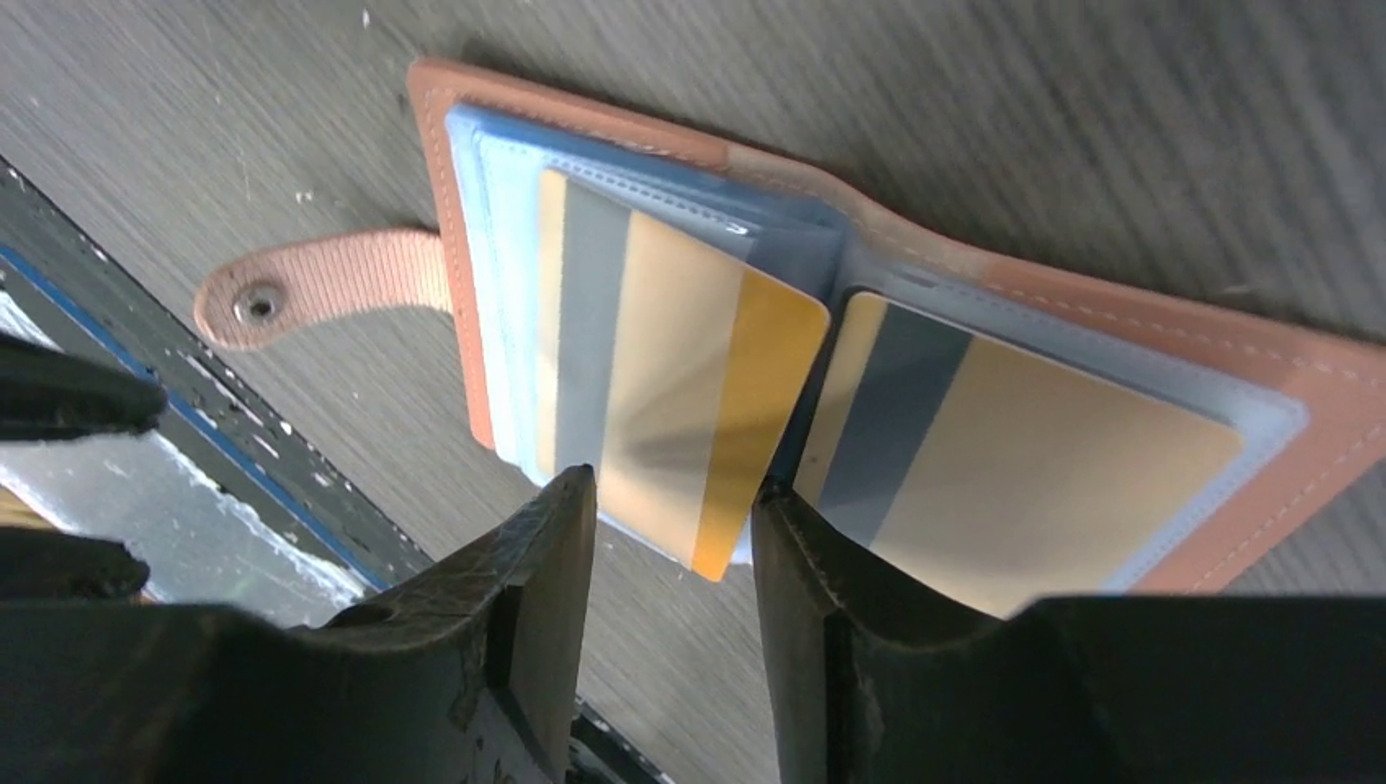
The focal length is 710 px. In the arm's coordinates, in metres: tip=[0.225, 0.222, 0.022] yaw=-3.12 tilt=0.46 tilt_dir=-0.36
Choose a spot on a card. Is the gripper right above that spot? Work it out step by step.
Card: at (1002, 469)
Where the gripper would land: (671, 484)
Offset right in the picture: about 0.059 m
Offset up in the picture: about 0.027 m
Picture right, in the arm's axes = (cos(yaw), sin(yaw)) = (cos(-3.12), sin(-3.12)) = (-1.000, -0.022)
Picture up, in the arm's axes = (-sin(yaw), cos(yaw)) = (0.022, -1.000)
Move = offset right * picture right + offset up * picture up = 0.059 * (-1.000, -0.022) + 0.027 * (0.022, -1.000) = (-0.058, -0.028) m
New position = tip + move = (0.225, 0.222) + (-0.058, -0.028) = (0.167, 0.194) m
Length of the move = sqrt((-0.058)^2 + (-0.028)^2) = 0.064 m
Lined up (within 0.02 m)? 0.064 >= 0.02, so no
